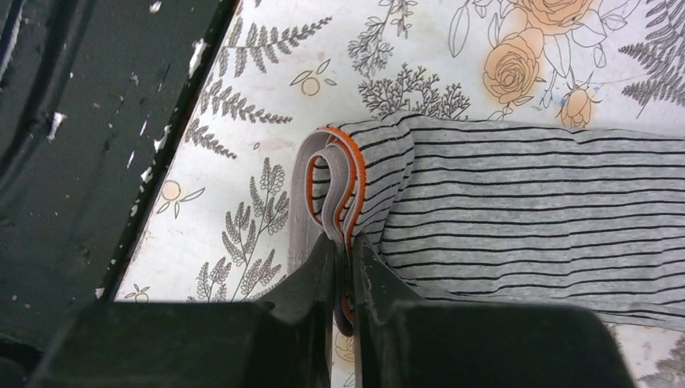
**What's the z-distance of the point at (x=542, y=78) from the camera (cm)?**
15.9 centimetres

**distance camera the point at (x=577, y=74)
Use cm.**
16.1 centimetres

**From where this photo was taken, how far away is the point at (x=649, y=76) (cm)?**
16.6 centimetres

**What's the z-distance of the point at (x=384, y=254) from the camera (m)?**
0.160 metres

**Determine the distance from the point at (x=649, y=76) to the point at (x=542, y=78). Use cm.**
5.7 centimetres

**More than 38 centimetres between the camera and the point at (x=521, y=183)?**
no

